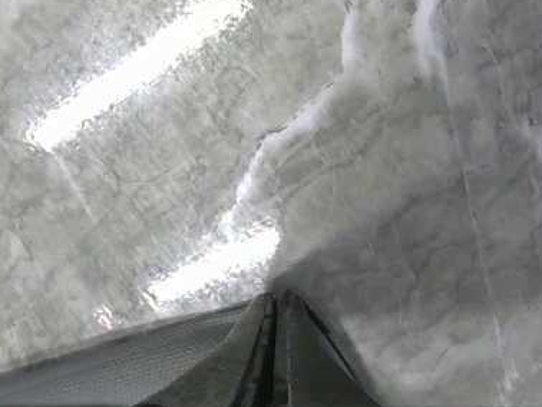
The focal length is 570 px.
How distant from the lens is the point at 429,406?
15.4cm

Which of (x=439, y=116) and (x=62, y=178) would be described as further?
(x=62, y=178)

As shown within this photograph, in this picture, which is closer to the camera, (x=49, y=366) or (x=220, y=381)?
(x=220, y=381)

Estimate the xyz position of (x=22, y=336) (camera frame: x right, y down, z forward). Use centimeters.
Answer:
(-7.9, 4.2, 17.9)

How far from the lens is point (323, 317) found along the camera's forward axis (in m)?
0.150

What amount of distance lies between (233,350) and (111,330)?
7.9 cm

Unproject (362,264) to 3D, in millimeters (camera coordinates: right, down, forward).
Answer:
(23, 15, 140)

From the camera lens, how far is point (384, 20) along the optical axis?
0.378ft

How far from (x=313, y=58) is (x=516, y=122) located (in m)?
0.045

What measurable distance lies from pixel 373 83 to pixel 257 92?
2.6 cm

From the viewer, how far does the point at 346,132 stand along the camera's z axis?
0.416ft

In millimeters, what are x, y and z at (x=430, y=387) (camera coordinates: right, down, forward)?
(44, 51, 151)

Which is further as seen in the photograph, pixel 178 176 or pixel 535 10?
pixel 178 176

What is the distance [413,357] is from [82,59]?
0.367ft

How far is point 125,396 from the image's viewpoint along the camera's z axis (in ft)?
0.573

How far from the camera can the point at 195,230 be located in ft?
0.483

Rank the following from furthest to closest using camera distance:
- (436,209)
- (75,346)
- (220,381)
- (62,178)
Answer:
(75,346) > (62,178) > (436,209) > (220,381)

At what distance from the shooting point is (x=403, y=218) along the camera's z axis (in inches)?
5.20

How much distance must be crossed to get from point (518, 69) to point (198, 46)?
68mm

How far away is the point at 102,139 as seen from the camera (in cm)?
14.2

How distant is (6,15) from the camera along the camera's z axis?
5.29 inches

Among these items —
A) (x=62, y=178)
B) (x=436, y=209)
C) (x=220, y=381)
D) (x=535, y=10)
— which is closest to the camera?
(x=220, y=381)

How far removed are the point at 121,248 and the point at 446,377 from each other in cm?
9.6
